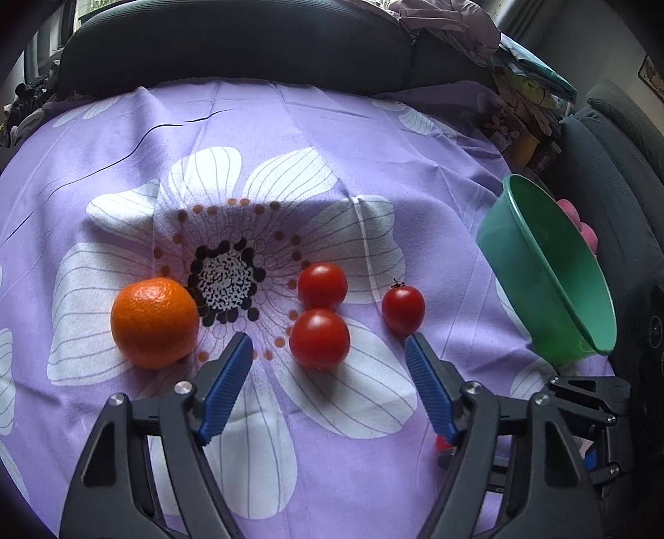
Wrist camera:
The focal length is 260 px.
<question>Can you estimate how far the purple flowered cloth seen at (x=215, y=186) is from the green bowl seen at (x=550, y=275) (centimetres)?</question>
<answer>22.3</answer>
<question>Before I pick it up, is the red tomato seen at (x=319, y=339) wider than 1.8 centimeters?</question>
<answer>Yep</answer>
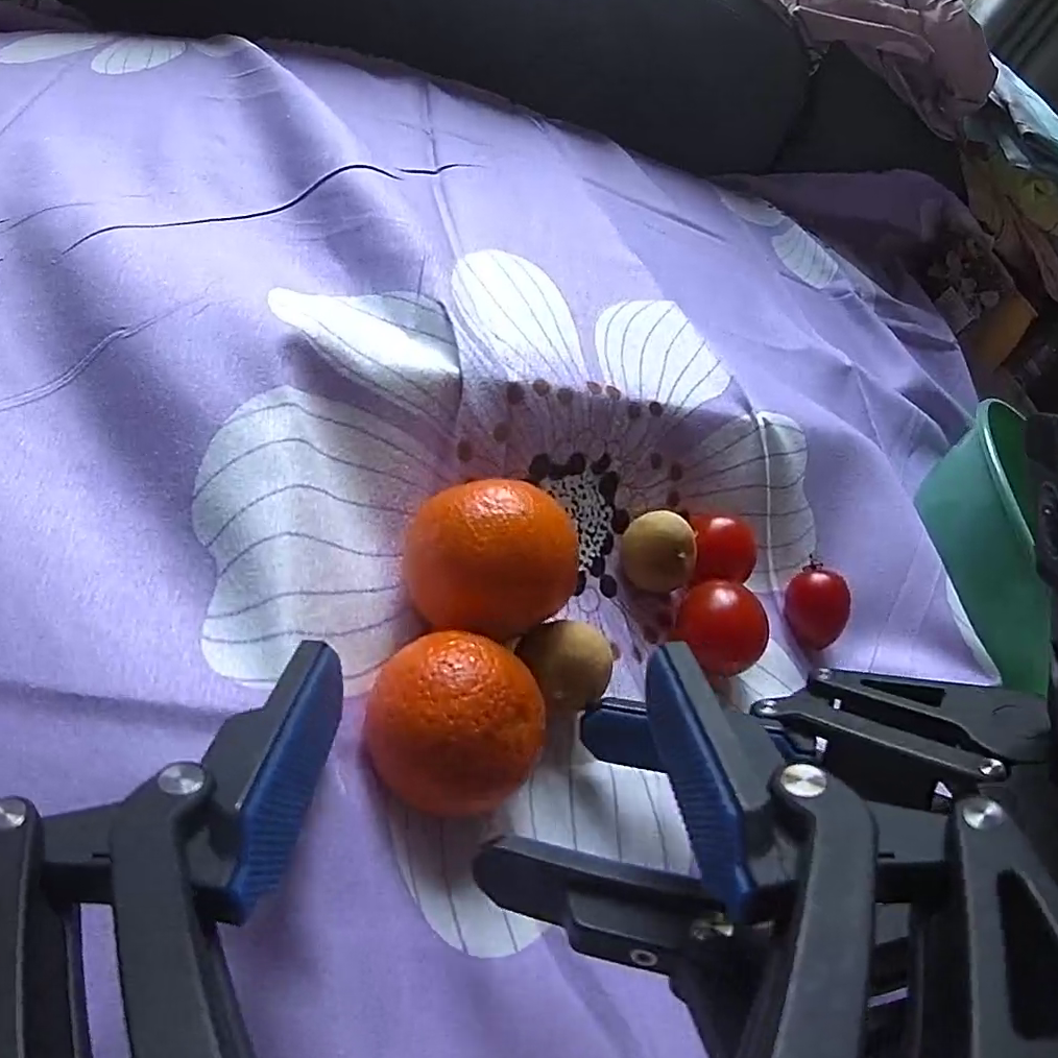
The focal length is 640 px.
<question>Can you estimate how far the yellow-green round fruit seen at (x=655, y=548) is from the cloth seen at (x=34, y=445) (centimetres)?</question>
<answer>19.0</answer>
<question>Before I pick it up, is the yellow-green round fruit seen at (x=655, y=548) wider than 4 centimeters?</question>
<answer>Nope</answer>
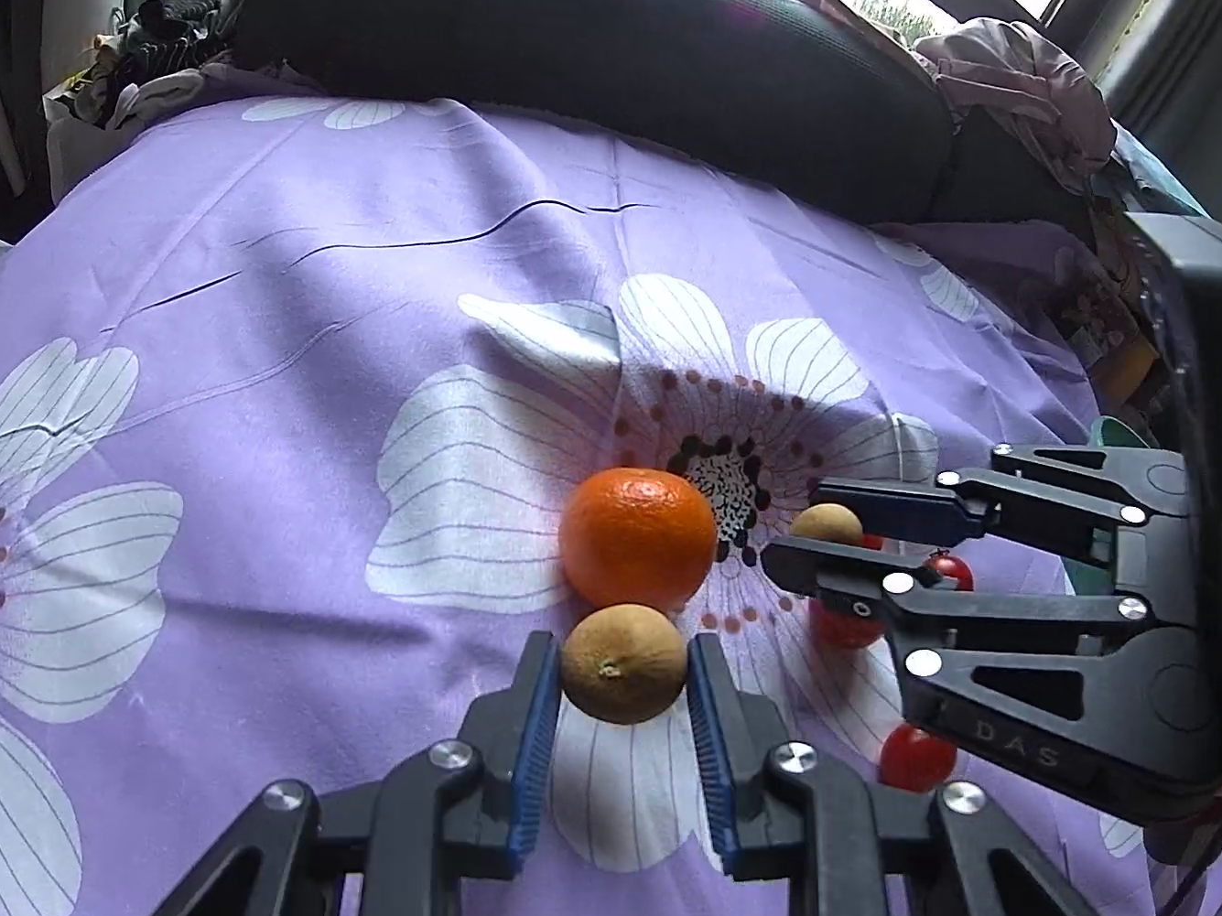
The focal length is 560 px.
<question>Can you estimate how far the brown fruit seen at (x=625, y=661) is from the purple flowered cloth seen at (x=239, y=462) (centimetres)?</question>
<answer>13.7</answer>
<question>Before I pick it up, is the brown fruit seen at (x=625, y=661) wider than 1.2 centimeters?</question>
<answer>Yep</answer>
